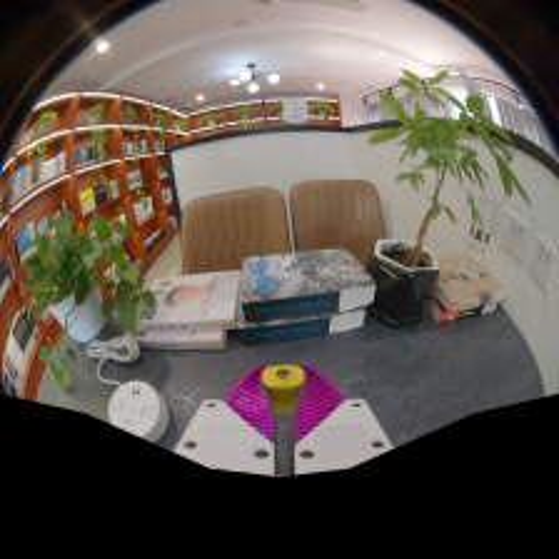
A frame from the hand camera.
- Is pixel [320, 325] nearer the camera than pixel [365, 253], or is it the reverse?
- Pixel [320, 325]
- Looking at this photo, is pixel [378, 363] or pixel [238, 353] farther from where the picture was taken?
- Pixel [238, 353]
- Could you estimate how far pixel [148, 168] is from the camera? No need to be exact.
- 2.38 metres
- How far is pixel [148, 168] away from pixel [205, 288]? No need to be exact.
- 3.07 metres
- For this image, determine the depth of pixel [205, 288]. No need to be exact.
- 0.41 metres
